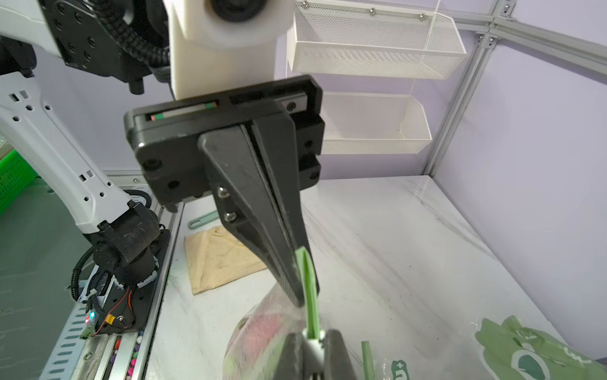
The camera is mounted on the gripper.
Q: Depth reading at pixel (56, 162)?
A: 35 centimetres
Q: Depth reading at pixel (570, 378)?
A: 31 centimetres
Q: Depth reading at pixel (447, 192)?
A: 79 centimetres
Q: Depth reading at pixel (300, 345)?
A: 9 centimetres
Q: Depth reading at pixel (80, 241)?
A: 55 centimetres
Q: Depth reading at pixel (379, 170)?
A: 82 centimetres
